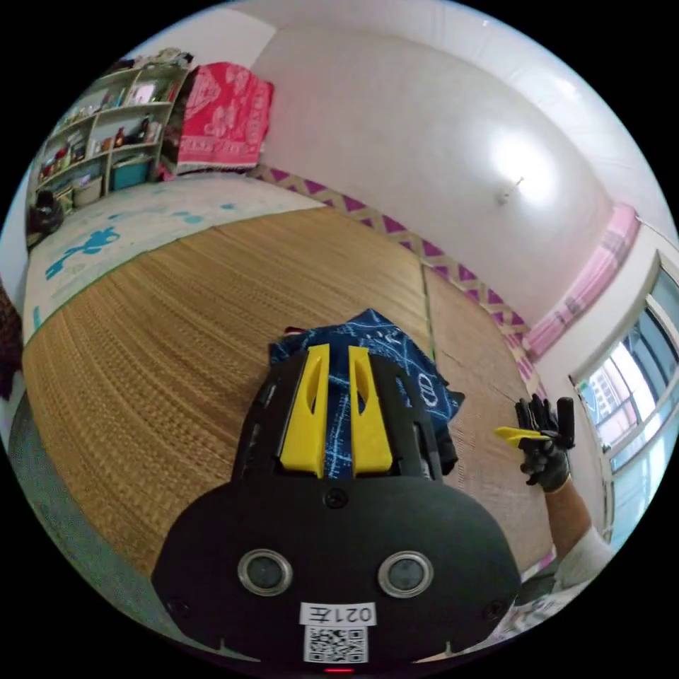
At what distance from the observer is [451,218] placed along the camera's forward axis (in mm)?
1457

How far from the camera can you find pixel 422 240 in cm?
166.4

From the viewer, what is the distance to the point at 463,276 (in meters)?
1.744

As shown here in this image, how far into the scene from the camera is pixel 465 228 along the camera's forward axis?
1.467m

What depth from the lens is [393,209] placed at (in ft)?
5.105

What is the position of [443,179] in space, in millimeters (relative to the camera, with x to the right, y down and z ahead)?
(909, -1479, 1256)

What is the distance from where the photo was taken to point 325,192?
1.561 m

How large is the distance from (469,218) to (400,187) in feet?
2.317

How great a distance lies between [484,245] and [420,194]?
78.3 centimetres

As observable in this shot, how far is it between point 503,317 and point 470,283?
623 mm

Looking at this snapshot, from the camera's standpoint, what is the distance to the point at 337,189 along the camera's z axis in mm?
1532

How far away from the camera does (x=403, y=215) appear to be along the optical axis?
1.565 metres

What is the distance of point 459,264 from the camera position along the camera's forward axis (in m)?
1.688

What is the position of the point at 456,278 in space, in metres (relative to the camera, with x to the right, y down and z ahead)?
(1.188, -0.690, 1.777)

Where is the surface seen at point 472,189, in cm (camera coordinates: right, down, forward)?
(118.6, -141.2, 122.1)
